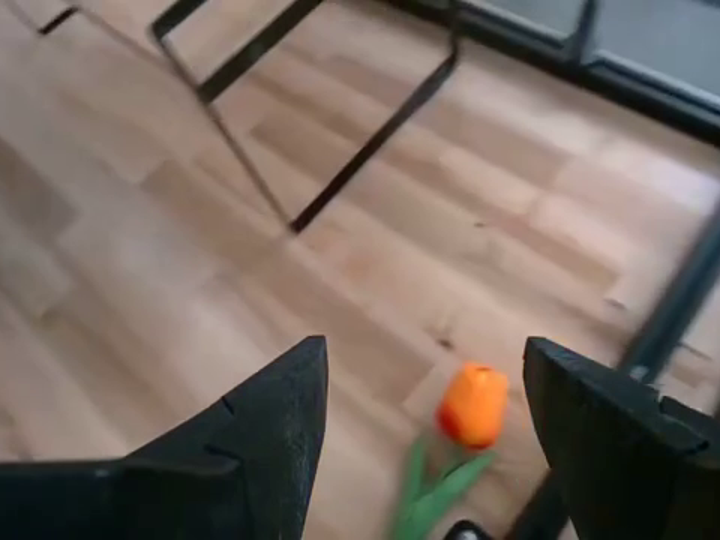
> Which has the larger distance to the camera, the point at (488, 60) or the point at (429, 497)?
The point at (488, 60).
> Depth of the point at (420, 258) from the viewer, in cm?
33.4 centimetres.
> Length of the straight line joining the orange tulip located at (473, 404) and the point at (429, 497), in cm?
5.6 centimetres.
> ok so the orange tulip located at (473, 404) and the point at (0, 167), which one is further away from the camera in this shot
The point at (0, 167).
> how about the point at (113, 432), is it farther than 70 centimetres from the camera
No.
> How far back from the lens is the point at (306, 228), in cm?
36.3 centimetres.
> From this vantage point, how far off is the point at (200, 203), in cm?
39.2 centimetres.
